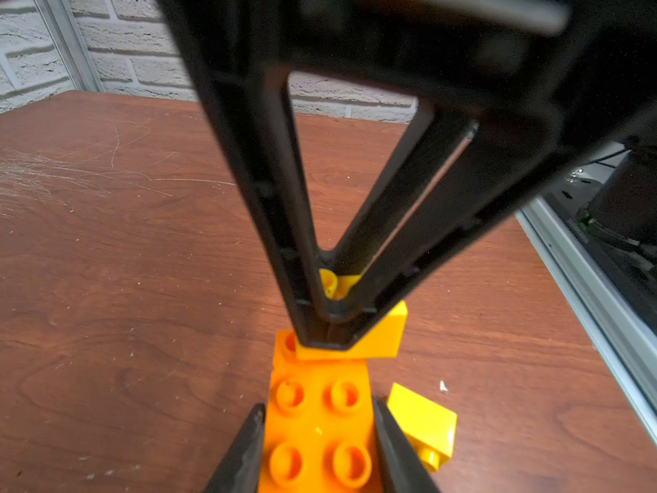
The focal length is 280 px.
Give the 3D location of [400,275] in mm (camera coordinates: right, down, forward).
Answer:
(17, 7, 66)

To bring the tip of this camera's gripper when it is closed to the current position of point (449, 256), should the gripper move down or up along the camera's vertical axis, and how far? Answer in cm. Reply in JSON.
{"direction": "up", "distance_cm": 5.1}

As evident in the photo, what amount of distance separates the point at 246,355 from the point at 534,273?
22.6 cm

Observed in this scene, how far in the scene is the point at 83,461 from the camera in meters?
0.12

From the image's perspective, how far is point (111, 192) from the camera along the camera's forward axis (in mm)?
270

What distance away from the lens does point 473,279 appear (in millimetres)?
214

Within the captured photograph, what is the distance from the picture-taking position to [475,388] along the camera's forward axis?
154 mm

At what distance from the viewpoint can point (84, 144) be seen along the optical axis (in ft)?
1.12

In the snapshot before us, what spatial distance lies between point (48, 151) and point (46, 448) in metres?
0.35

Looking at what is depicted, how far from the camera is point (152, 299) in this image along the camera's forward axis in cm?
18.3

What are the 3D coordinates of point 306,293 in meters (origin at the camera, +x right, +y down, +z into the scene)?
(-0.006, 0.012, 0.072)

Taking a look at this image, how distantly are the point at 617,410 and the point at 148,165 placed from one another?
0.43m

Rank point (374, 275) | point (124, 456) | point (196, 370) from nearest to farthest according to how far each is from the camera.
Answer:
point (374, 275) → point (124, 456) → point (196, 370)

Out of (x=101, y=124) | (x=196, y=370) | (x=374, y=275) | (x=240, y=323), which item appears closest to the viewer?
(x=374, y=275)

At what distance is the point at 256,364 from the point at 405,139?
0.440ft

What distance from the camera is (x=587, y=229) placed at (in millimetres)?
261

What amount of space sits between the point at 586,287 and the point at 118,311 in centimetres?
34.5

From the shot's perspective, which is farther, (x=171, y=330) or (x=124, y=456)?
(x=171, y=330)

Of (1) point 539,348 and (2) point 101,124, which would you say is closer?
(1) point 539,348

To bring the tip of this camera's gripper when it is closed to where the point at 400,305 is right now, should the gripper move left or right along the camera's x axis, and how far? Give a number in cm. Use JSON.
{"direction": "right", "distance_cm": 2.5}

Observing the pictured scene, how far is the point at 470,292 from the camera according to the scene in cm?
20.5

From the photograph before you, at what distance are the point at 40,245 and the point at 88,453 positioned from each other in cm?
17.5

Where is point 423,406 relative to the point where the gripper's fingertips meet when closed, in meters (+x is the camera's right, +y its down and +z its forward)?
(0.047, 0.018, 0.037)

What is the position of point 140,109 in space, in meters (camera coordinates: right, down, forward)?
(-0.308, -0.209, 0.449)

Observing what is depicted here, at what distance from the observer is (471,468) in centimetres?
12.7

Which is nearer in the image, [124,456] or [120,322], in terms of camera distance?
[124,456]

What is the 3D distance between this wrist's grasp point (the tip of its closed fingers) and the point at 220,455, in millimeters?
67
